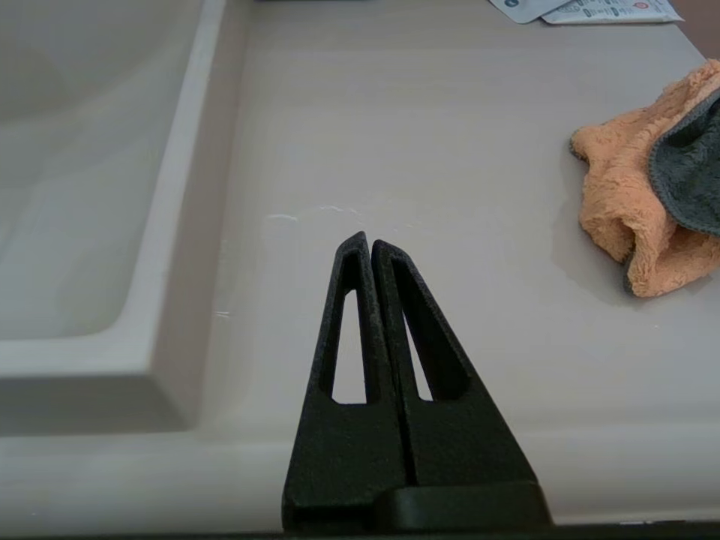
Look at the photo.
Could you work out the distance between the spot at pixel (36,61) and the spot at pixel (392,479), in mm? The distance is about 449 mm.
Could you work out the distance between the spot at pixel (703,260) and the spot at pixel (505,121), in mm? The distance is about 150 mm.
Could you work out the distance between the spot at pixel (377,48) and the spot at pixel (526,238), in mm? The distance is about 205 mm.
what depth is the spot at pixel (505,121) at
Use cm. The camera is 34.0 cm from the spot at pixel (505,121).
